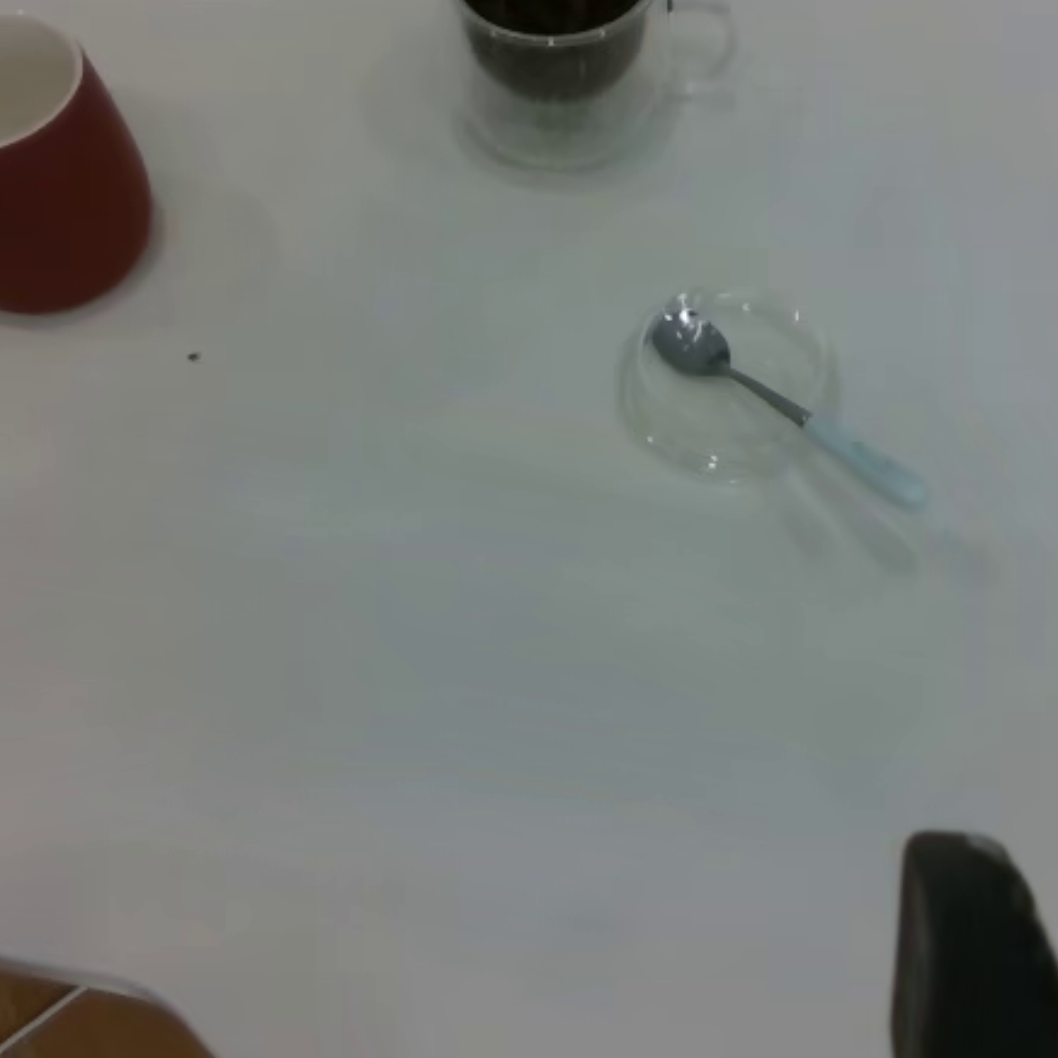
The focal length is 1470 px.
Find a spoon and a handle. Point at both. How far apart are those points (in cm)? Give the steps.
Spoon: pixel (687, 338), depth ≈ 58.0 cm
Handle: pixel (874, 469), depth ≈ 55.1 cm
Difference in the image plane ≈ 8.6 cm
Depth difference = 58.0 - 55.1 = 2.9 cm
Straight-line distance = sqrt(difference in the image plane^2 + depth difference^2) = sqrt(8.6^2 + 2.9^2) = 9.1 cm
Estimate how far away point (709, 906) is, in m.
0.47
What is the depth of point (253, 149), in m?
0.64
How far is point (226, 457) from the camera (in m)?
0.56
